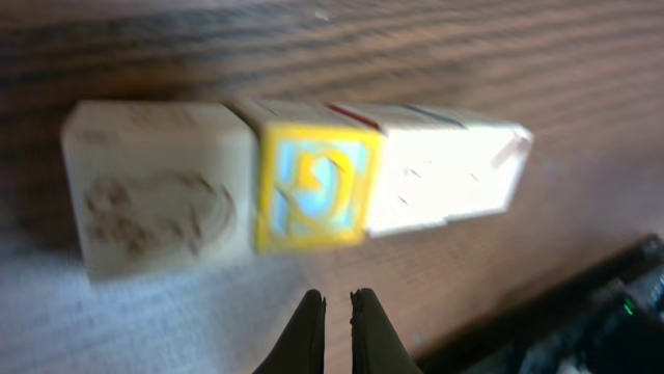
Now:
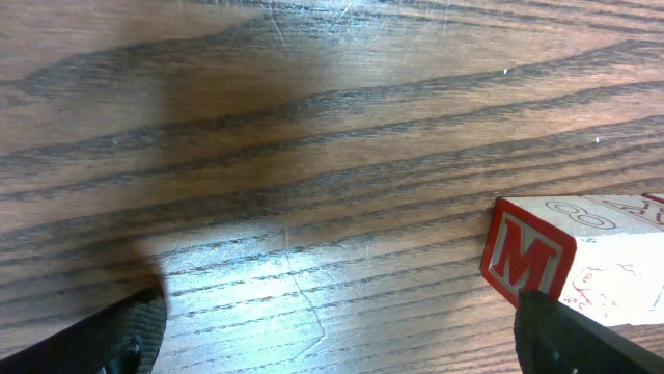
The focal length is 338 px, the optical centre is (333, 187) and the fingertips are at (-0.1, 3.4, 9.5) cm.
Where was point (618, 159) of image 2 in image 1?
[354, 43]
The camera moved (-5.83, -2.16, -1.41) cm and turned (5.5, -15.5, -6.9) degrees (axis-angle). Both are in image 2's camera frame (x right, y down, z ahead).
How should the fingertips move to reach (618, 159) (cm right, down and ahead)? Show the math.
Same point in image 1: (354, 43)
Lens distortion: small
Without the rotation = (354, 43) rotated by (-5.5, 15.5, 6.9) degrees = (463, 82)
Parallax in x = 463 - 618 = -155 px
Pixels from centre = 463 - 333 = 130 px
Depth = (focal length * move right - pixels from centre * move ahead) / parallax = (338 * (-5.83) - 130 * (-1.41)) / (-155) = (-1970.54 - (-183.3)) / (-155) = -1787.24 / (-155) = 11.5 cm
Right of the camera: about 9.9 cm
Down from the camera: about -1.0 cm
Offset = (right, down, depth) - fingertips = (9.9, -1.0, 11.5) - (-0.1, 3.4, 9.5) = (10.0, -4.4, 2.0) cm
Between the fingers? no
